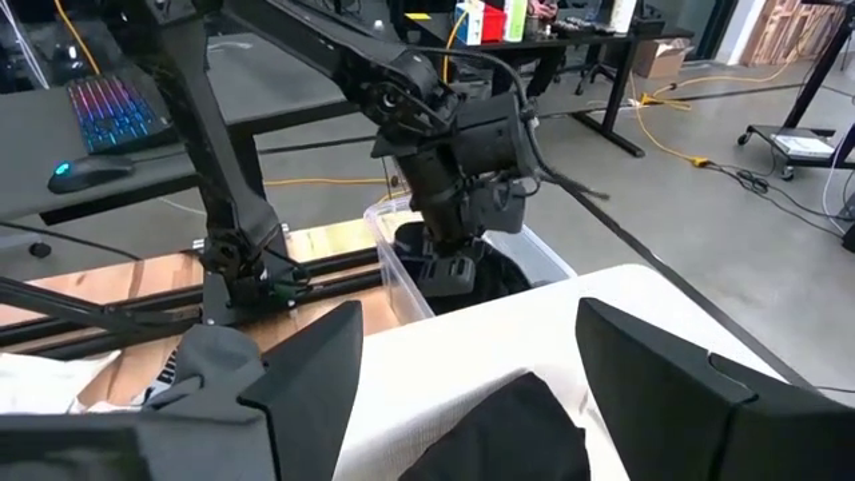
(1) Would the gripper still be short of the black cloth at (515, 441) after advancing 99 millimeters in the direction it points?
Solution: yes
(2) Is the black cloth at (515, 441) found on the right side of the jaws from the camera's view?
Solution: yes
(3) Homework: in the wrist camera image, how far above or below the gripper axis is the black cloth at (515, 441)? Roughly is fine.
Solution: down: 233 millimeters
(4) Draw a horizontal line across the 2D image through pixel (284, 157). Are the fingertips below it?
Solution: yes
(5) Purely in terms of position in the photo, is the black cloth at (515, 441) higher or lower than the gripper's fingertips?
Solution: lower
